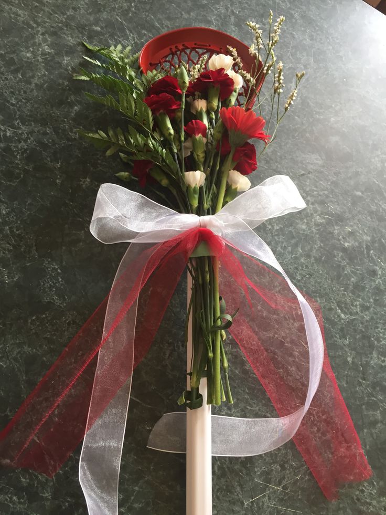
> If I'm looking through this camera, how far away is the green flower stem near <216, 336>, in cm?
79.9 cm
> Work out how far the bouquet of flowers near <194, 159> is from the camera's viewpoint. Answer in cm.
84.1 cm
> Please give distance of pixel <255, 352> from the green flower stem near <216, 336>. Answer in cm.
6.6 cm
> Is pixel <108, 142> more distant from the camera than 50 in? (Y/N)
N
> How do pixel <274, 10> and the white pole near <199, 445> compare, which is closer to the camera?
the white pole near <199, 445>
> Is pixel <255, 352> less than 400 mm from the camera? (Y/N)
N
